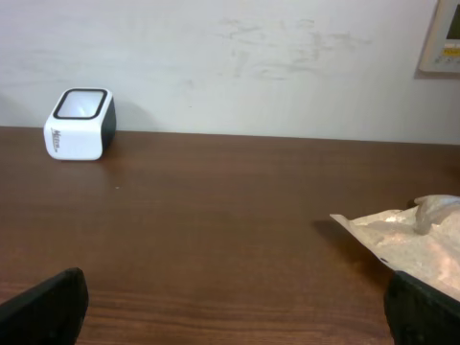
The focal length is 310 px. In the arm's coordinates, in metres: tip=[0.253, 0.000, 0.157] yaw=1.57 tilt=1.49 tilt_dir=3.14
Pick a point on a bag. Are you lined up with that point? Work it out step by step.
Bag: pixel (449, 239)
Spot straight below the gripper: below the picture
Gap right in the picture ~ 0.235 m
Gap up in the picture ~ 0.191 m
Picture right, in the arm's axes = (cos(yaw), sin(yaw)) = (cos(1.57), sin(1.57)) = (0.001, 1.000)
Picture up, in the arm's axes = (-sin(yaw), cos(yaw)) = (-1.000, 0.001)
Move = gap right * picture right + gap up * picture up = 0.235 * (0.001, 1.000) + 0.191 * (-1.000, 0.001) = (-0.191, 0.235) m
Goal = tip + move = (0.253, 0.000) + (-0.191, 0.235) = (0.062, 0.235) m
Length of the move = sqrt((-0.191)**2 + 0.235**2) = 0.303 m
Lined up (within 0.02 m)? 0.303 >= 0.02, so no
